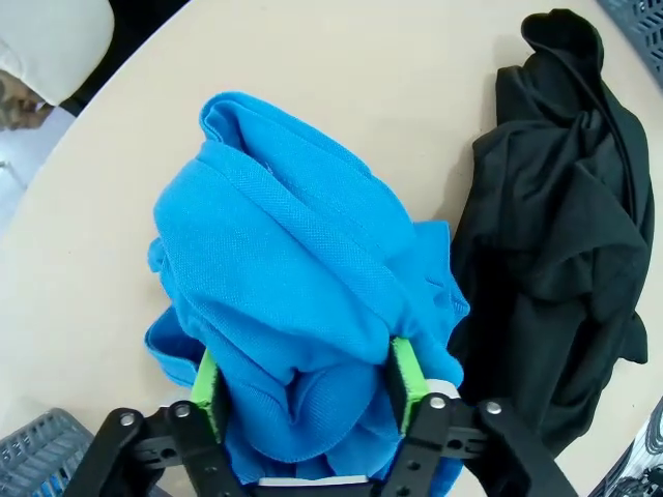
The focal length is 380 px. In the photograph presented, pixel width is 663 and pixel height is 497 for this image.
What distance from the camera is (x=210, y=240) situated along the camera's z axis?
0.104 m

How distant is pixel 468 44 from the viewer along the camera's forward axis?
0.776 feet

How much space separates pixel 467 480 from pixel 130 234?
318mm

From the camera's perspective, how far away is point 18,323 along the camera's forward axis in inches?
8.34

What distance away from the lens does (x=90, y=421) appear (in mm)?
222

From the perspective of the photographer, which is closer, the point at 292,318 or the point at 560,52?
the point at 292,318

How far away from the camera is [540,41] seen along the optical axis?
199mm

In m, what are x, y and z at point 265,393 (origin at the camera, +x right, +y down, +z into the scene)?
(-0.020, 0.044, 0.109)

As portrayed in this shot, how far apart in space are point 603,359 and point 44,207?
0.380 meters

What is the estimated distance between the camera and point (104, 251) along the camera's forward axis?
0.218 metres

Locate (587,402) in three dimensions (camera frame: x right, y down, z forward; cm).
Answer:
(15.6, 9.3, 17.7)

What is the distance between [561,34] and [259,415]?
0.893ft

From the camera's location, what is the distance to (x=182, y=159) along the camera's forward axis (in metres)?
0.220

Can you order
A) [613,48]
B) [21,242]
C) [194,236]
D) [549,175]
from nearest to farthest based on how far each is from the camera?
[194,236] < [549,175] < [21,242] < [613,48]

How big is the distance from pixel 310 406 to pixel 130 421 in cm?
5.5

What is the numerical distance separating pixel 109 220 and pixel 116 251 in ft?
0.069

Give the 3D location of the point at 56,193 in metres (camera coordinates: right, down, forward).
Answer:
(-0.191, -0.039, 0.211)

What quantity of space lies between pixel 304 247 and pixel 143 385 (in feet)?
0.623

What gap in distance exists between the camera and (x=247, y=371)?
0.355 ft

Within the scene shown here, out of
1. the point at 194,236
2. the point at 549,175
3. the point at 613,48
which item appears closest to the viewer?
the point at 194,236

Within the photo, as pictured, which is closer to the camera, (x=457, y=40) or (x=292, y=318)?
(x=292, y=318)

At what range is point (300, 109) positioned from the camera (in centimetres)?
22.7

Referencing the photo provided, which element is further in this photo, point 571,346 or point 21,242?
point 21,242
